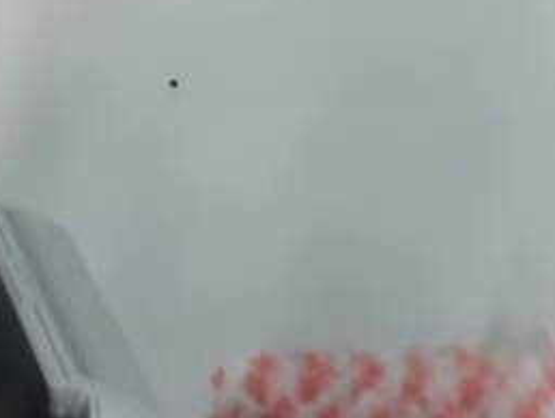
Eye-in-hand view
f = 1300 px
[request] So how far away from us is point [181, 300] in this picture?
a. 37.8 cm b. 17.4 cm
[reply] a.
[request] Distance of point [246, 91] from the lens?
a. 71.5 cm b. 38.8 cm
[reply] b.
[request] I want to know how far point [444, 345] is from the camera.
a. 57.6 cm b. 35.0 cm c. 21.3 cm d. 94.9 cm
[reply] b.
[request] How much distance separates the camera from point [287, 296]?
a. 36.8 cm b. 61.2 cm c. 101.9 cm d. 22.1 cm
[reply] a.
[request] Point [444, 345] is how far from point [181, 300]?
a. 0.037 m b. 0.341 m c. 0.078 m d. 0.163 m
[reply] c.
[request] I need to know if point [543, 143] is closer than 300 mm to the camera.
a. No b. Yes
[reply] a.
